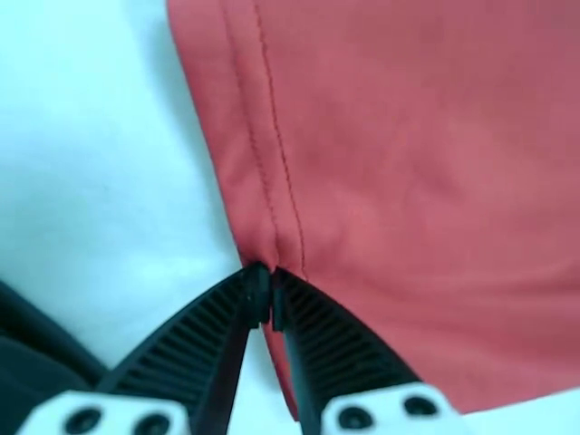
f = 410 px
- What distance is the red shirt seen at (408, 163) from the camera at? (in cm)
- 12.3 cm
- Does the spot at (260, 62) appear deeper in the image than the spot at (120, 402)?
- Yes
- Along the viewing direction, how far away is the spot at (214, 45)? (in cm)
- 10.5 cm
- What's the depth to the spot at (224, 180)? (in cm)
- 11.9 cm
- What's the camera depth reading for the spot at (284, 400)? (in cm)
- 16.7 cm
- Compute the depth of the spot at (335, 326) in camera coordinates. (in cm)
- 10.1 cm
